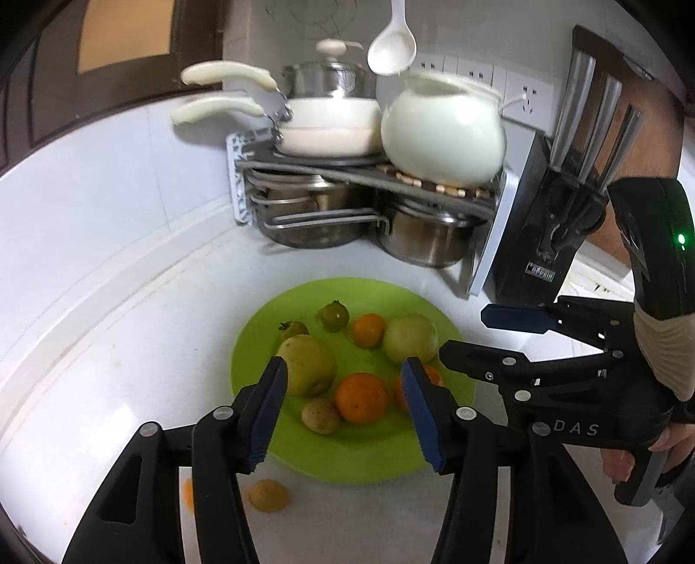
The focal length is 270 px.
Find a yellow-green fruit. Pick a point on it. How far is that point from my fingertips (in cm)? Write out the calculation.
Where the fingertips would meet: pixel (344, 364), depth ≈ 13.1 cm
Yellow-green fruit: pixel (312, 367), depth ≈ 18.9 cm
Forward = object depth − fingertip depth = 18.9 − 13.1 = 5.8 cm
Right of the fingertips ≈ -2.3 cm
Down from the fingertips ≈ 1.8 cm
Total distance = √(forward² + right² + down²) = √(5.8² + (-2.3)² + 1.8²) = 6.5 cm
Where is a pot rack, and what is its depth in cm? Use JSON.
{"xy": [247, 147], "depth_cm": 35.8}
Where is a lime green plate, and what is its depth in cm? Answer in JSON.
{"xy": [380, 451], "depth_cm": 17.0}
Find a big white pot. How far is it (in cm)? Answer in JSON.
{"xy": [442, 132], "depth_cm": 21.6}
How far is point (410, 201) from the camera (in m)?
0.324
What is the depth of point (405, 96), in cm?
22.2
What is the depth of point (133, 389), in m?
0.192
